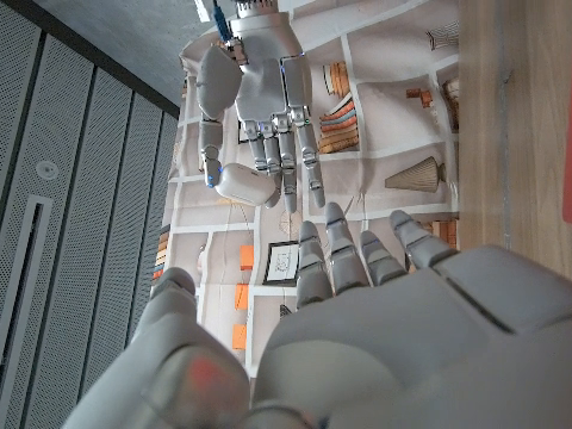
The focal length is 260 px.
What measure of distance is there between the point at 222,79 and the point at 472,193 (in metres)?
0.442

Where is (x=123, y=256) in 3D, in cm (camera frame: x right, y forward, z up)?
(-85.8, 149.9, -21.0)

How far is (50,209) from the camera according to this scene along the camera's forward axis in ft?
4.003

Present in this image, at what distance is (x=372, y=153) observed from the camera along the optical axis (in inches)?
26.20

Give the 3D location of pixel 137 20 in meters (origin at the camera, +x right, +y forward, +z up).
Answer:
(-0.615, 1.197, 0.746)

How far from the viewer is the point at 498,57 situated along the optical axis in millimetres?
343

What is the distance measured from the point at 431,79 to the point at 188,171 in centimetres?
75.2

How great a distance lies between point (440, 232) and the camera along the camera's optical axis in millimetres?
558

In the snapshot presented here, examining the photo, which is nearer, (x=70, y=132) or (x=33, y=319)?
(x=33, y=319)

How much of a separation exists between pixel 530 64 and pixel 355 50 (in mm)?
568

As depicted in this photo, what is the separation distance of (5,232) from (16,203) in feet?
0.354

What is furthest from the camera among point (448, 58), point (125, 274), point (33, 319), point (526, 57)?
point (125, 274)

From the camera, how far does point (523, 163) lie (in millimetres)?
262

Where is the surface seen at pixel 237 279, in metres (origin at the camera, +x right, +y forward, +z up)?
(-0.128, 0.736, -0.164)

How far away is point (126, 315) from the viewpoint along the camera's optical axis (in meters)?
1.509

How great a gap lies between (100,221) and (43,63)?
0.635m

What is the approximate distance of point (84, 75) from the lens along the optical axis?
1.335 metres

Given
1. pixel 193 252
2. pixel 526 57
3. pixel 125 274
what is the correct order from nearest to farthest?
pixel 526 57 < pixel 193 252 < pixel 125 274

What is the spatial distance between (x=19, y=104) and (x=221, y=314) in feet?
3.710

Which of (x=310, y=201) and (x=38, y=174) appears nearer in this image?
(x=310, y=201)

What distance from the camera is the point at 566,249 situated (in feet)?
0.614

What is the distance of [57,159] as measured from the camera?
4.072ft

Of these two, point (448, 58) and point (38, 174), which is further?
point (38, 174)
